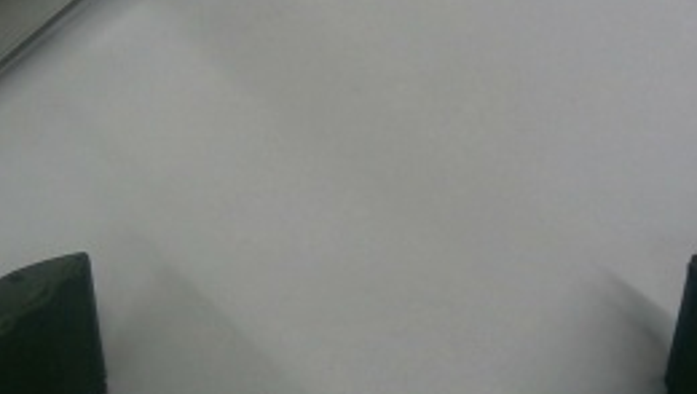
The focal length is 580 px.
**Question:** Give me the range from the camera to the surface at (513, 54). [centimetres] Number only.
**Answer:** 12.1

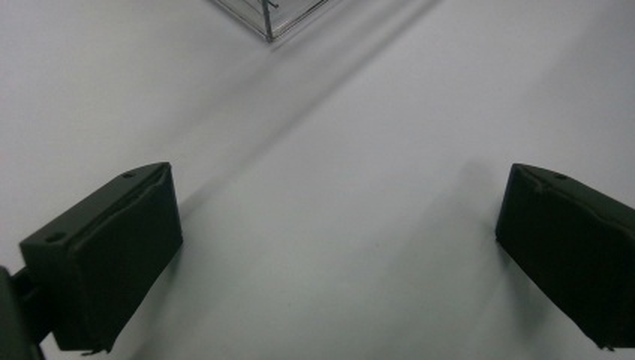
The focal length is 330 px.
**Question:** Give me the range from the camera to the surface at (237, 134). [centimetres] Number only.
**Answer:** 11.0

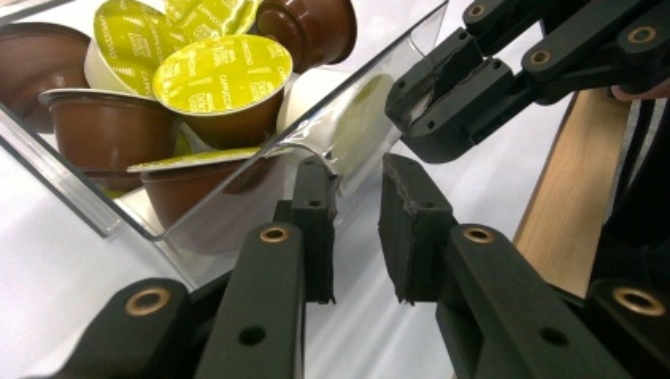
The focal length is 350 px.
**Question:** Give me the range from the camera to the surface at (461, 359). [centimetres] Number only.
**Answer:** 6.4

